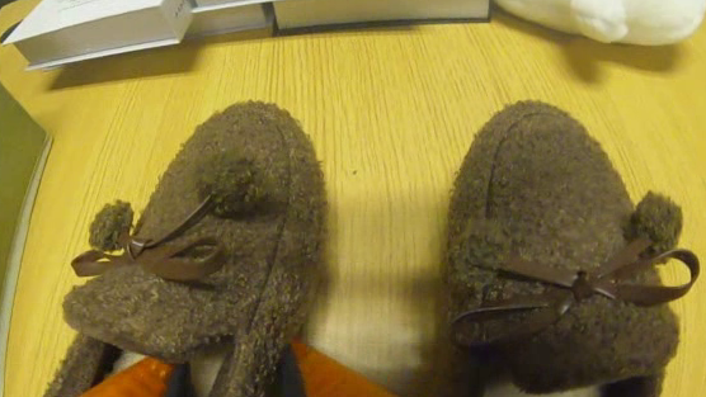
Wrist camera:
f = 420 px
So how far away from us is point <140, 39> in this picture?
9.1 inches.
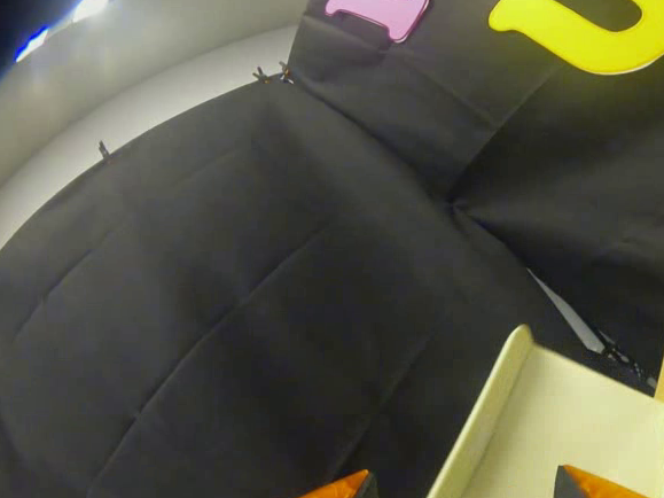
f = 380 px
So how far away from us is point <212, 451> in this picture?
24.7 inches.
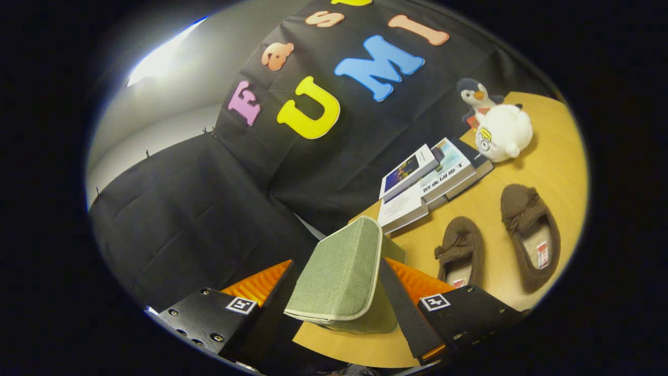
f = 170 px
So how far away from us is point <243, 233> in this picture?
34.5 inches.
